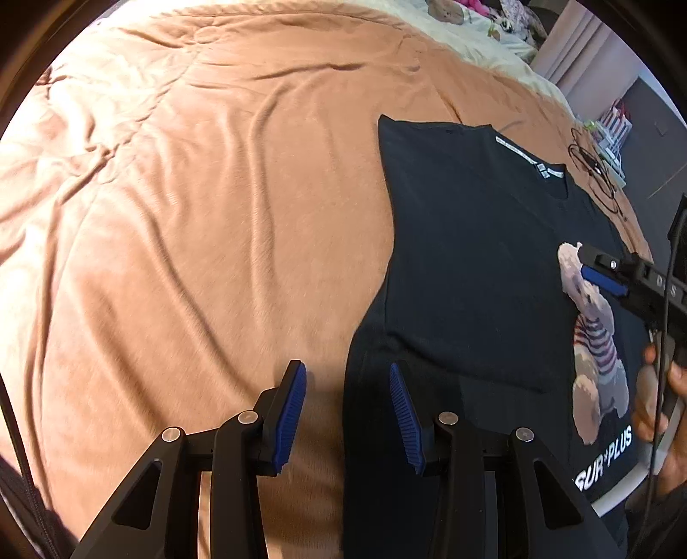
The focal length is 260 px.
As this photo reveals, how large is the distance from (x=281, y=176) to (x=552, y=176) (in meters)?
0.396

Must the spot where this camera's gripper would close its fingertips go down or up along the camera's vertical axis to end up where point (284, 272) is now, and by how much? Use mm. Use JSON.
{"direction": "up", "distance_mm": 49}

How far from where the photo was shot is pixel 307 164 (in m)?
0.188

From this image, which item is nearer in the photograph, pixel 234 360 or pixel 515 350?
pixel 234 360

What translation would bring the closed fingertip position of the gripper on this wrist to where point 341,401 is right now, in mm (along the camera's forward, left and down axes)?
(2, 1, 20)

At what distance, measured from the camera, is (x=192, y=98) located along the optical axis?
204mm

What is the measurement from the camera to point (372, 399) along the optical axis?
13.3 centimetres

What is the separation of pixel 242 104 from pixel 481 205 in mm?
259

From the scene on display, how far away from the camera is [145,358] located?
0.116 metres

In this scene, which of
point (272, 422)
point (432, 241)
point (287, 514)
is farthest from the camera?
point (432, 241)

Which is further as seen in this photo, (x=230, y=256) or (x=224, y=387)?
(x=230, y=256)

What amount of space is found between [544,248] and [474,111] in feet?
0.793

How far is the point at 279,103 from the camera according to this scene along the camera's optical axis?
0.215 m

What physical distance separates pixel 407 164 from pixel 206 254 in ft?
0.581

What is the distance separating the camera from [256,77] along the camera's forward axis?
0.231m

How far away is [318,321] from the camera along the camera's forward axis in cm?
14.6

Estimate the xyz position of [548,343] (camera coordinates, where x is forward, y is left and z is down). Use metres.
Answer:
(0.169, -0.168, 0.038)

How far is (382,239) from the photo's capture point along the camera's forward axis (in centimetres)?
17.5

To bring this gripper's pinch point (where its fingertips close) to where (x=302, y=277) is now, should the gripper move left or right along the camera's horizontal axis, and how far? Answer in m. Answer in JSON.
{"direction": "left", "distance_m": 0.025}

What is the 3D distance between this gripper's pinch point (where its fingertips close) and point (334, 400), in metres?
0.020

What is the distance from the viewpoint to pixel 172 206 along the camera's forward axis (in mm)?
154

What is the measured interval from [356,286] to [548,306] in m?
0.175

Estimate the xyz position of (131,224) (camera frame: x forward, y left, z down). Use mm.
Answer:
(142, 157, -54)

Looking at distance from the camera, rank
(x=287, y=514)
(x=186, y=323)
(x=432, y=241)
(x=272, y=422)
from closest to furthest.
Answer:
(x=272, y=422) → (x=287, y=514) → (x=186, y=323) → (x=432, y=241)

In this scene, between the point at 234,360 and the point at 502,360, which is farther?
the point at 502,360

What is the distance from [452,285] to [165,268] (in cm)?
18.7

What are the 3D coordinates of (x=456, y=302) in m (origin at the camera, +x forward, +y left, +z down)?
(0.162, -0.073, 0.004)
